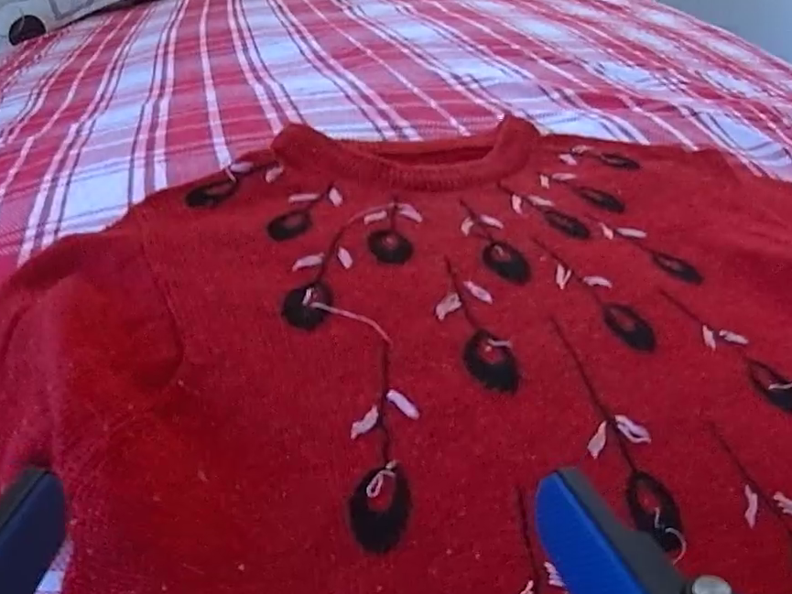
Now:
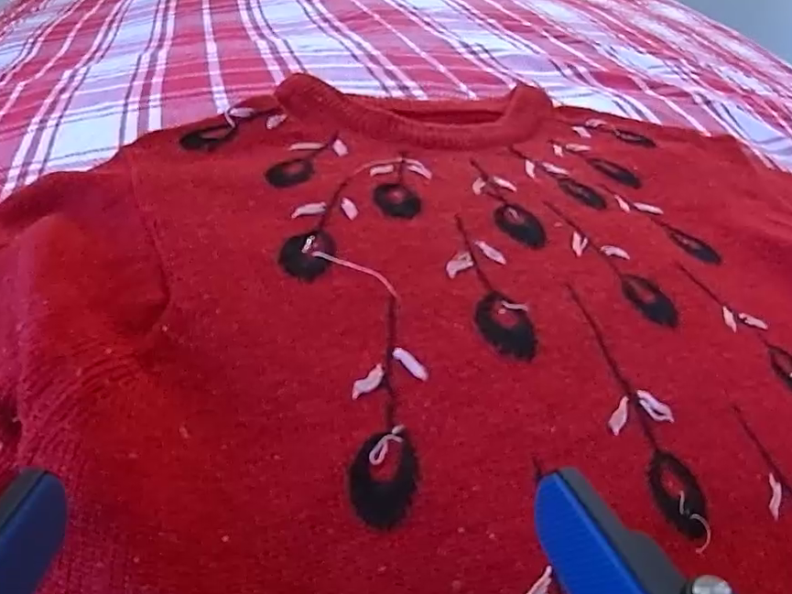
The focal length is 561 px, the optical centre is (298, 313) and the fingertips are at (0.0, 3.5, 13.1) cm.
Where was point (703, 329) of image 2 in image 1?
[681, 351]
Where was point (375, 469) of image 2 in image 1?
[372, 500]
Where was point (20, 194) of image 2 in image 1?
[39, 258]
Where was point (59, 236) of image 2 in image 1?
[79, 300]
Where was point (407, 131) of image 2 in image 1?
[398, 175]
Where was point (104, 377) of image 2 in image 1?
[129, 430]
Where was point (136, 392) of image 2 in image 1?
[158, 441]
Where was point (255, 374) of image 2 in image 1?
[263, 421]
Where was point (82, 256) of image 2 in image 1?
[102, 318]
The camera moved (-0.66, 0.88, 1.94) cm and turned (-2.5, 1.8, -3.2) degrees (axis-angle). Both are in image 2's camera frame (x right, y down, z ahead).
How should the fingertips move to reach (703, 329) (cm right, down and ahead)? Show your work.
Same point in image 1: (681, 351)
Lens distortion: too large to triangulate
Depth ≈ 17.2 cm
Right of the camera ≈ 15.4 cm
Down from the camera ≈ 0.6 cm
From the fingertips = (right, down, depth) - fingertips = (15.4, 0.6, 17.2) - (0.0, 3.5, 13.1) = (15.4, -2.9, 4.1) cm
Between the fingers? no
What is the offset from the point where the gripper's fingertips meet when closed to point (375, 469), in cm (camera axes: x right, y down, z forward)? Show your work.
Same point in image 1: (372, 500)
Lens distortion: small
Corrected for the turn = (372, 500) rotated by (2.5, -1.8, 3.2) degrees = (344, 476)
Disparity in x = 344 - 375 = -31 px
Pixels from centre = 344 - 298 = 46 px
Depth = (focal length * move right - pixels from centre * move ahead) / disparity = (561 * (-0.66) - 46 * 1.94) / (-31) = (-370.26 - 89.24) / (-31) = -459.5 / (-31) = 14.8 cm
Right of the camera = (x - centre x) * depth / focal length = (375 - 298) * 14.8 / 561 = 2.0 cm
Down from the camera = (y - centre y) * depth / focal length = (469 - 313) * 14.8 / 561 = 4.1 cm
From the fingertips = (right, down, depth) - fingertips = (2.0, 4.1, 14.8) - (0.0, 3.5, 13.1) = (2.0, 0.6, 1.7) cm
Between the fingers? maybe
